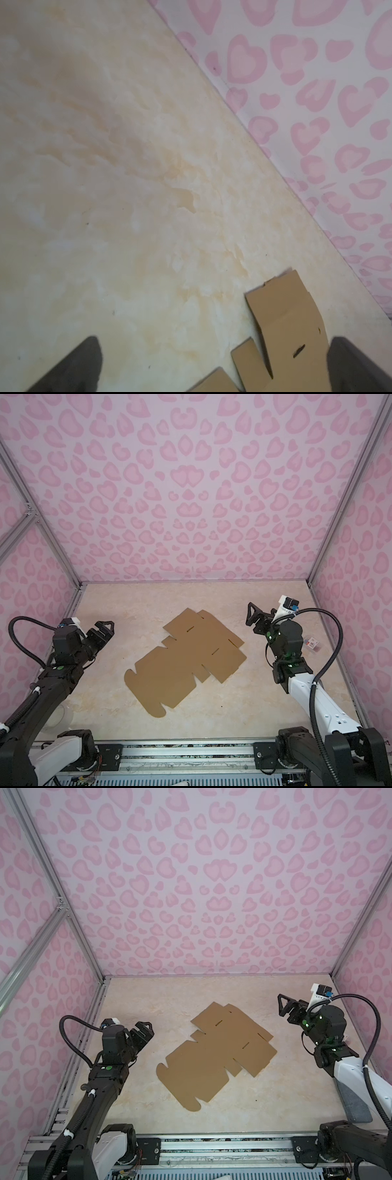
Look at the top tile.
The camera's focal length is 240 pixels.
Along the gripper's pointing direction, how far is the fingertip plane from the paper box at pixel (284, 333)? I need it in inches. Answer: 7.2 inches
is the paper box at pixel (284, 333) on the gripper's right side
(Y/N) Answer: Y
